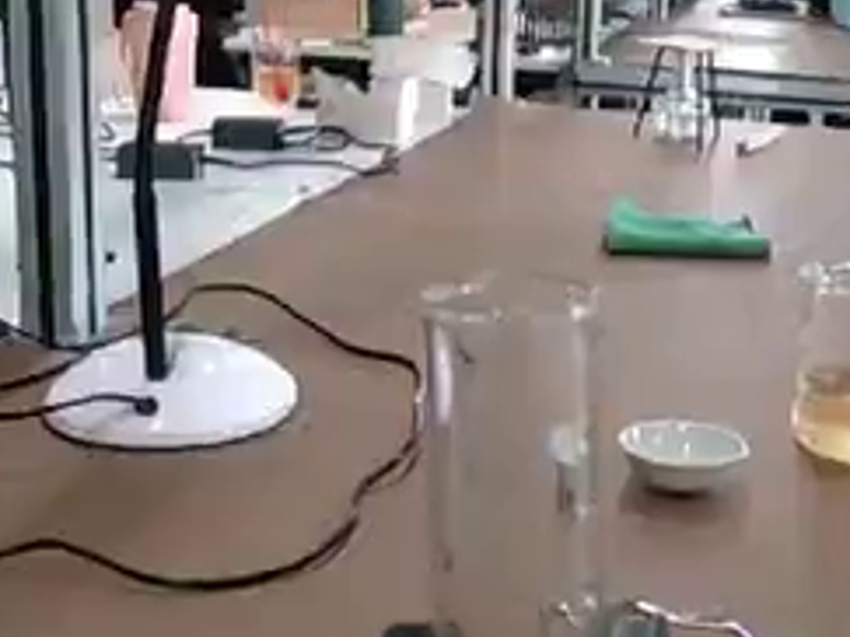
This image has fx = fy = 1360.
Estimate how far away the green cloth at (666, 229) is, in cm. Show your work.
True span: about 14.2 cm
Opposite edges: (606, 226), (763, 235)
Apparent span = sqrt((763 - 606)^2 + (235 - 226)^2) = 157 px
Distance from the camera = focal length * true span / apparent span = 1360 * 14.2 / 157 = 123.0 cm
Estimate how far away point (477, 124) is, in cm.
182.4
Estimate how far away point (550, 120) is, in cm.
188.1
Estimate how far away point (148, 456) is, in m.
0.71
